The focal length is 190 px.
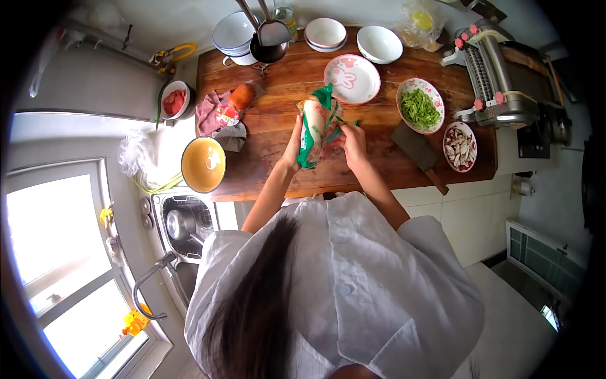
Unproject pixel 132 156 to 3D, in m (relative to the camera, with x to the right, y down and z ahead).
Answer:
(-0.702, -0.121, 0.567)

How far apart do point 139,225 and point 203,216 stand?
34.7cm

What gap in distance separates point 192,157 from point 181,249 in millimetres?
490

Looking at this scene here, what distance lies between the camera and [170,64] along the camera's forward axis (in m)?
0.507

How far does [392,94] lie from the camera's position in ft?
1.743

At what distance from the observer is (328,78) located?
0.526 metres

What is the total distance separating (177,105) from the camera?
0.559 metres

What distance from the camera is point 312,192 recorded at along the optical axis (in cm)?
59.3

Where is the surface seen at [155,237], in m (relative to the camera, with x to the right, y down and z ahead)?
(-0.706, 0.250, 0.721)

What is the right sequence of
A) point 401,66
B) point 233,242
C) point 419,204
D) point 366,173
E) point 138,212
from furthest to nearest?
point 419,204, point 138,212, point 401,66, point 366,173, point 233,242

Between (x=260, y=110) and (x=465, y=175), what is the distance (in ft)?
2.565

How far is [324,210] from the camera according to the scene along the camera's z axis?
0.329 m

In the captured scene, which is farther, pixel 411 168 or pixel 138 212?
pixel 138 212

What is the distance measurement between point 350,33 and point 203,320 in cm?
78.6

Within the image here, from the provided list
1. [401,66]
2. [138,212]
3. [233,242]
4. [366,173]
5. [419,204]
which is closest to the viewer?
[233,242]

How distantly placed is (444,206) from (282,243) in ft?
5.503

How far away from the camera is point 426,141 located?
0.542 metres

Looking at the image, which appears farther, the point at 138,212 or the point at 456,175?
the point at 138,212

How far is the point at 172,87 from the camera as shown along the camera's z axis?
547 millimetres

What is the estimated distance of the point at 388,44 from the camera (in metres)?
0.460

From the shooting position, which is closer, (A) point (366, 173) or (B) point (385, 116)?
(A) point (366, 173)

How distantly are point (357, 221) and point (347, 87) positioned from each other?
44.3 cm

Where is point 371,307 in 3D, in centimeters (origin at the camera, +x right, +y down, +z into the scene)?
(6.7, 11.6, 14.9)
